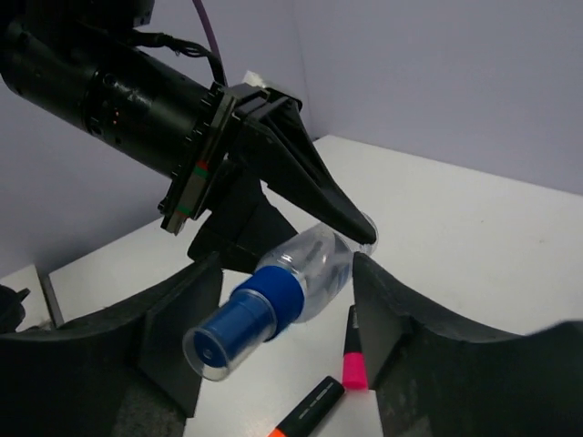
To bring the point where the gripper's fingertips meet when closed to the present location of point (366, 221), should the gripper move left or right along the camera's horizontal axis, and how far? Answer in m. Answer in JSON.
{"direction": "right", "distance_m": 0.039}

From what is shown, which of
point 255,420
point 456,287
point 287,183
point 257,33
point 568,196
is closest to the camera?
point 287,183

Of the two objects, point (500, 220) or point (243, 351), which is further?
point (500, 220)

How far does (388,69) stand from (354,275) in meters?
0.687

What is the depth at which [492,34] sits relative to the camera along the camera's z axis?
0.548 m

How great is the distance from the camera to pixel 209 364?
9.9cm

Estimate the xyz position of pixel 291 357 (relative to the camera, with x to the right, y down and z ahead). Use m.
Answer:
(-0.009, 0.158, 0.399)

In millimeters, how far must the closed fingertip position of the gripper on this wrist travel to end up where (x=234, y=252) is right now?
44

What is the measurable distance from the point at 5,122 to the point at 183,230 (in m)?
0.325

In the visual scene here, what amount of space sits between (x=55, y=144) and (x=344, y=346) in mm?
590

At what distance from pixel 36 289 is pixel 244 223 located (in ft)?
1.863

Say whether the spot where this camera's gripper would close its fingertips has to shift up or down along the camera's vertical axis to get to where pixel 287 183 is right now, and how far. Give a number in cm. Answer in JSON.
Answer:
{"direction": "up", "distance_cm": 3.4}

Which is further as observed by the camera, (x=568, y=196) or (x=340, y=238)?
(x=568, y=196)

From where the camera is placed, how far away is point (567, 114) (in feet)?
1.715

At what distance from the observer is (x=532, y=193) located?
584 millimetres

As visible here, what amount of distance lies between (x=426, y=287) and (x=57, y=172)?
2.102 ft

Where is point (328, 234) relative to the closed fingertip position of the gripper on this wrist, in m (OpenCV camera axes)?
(0.019, -0.011, 0.014)

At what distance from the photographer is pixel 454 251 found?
49.8 centimetres

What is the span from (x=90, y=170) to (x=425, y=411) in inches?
29.09

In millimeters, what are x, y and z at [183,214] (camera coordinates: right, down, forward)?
(-58, -1, 179)

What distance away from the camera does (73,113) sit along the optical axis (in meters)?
0.186

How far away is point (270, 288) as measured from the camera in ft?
0.389

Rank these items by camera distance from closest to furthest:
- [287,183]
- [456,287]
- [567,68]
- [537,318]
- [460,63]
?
[287,183], [537,318], [456,287], [567,68], [460,63]

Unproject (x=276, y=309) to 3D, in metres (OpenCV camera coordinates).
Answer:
(-0.008, 0.031, 0.116)

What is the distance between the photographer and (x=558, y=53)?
0.498m

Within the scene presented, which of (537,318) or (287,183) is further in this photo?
(537,318)

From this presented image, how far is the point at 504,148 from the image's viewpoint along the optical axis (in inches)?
24.38
